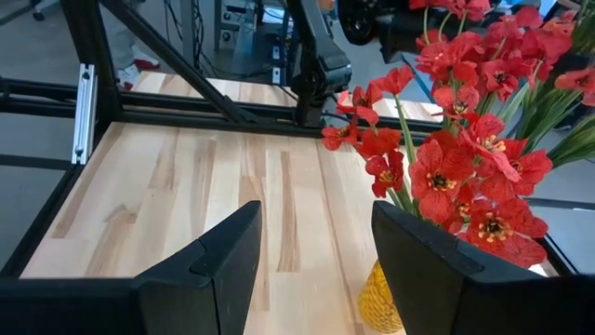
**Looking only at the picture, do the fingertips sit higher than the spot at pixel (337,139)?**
no

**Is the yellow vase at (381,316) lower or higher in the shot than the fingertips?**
lower

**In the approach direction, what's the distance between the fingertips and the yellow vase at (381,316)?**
6.3 in

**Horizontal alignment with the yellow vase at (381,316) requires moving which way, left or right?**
right

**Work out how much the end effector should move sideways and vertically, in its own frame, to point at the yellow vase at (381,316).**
right by 3.4 in; down by 8.8 in

